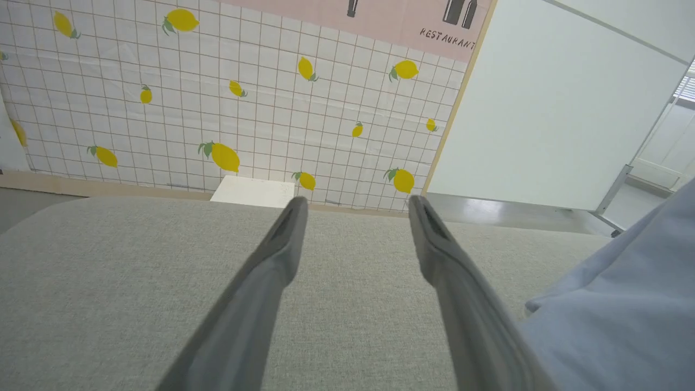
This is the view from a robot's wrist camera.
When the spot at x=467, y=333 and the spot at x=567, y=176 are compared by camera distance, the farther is the spot at x=567, y=176.
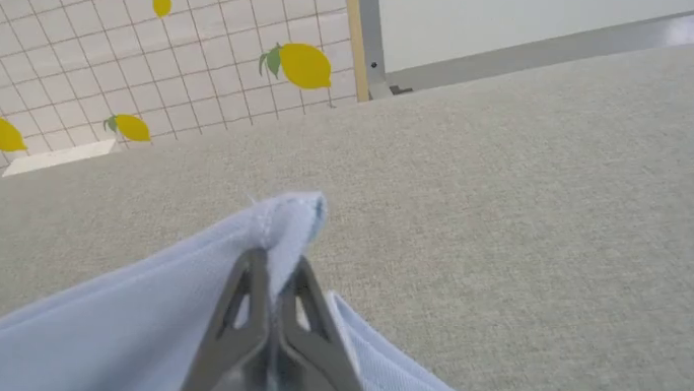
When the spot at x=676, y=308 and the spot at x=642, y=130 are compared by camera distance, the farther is the spot at x=642, y=130.
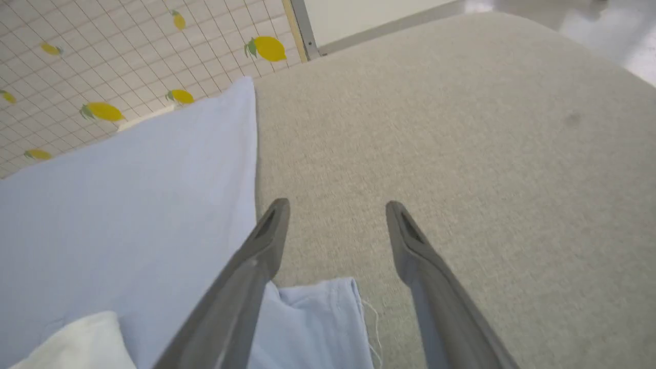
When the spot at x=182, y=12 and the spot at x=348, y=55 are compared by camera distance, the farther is the spot at x=182, y=12.
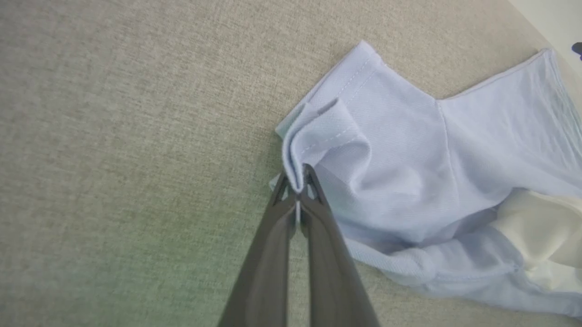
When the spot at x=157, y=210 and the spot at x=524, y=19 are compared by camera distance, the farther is the spot at x=524, y=19.
